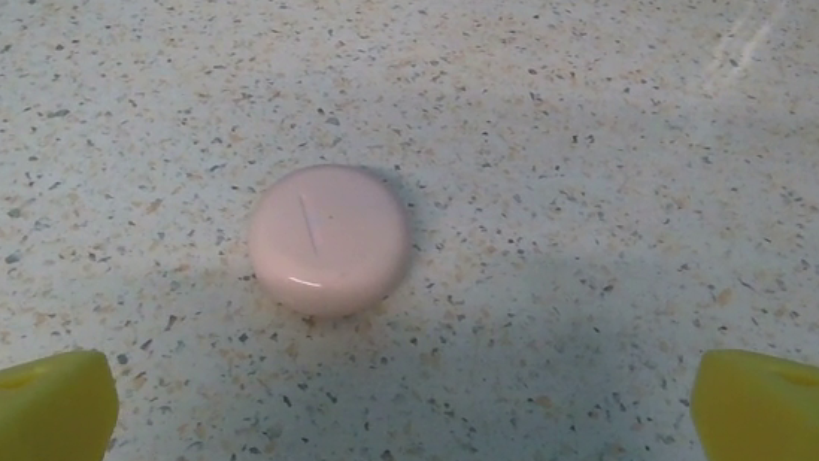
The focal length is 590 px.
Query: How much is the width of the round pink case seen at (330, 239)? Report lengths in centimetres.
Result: about 4.7 cm
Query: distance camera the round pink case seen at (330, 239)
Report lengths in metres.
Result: about 0.168 m
